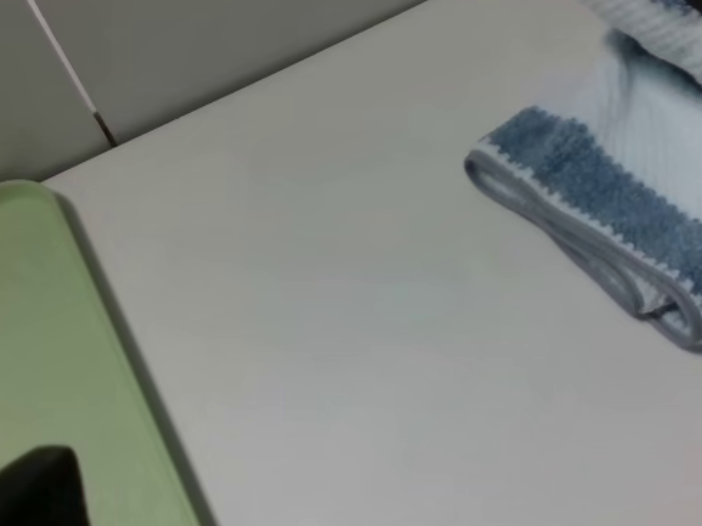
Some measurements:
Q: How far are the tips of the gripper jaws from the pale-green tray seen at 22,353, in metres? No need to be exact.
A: 0.45 m from the fingertips.
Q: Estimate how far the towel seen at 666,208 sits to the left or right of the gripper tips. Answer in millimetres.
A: That's 134 mm right.
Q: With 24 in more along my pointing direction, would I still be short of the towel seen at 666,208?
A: nope
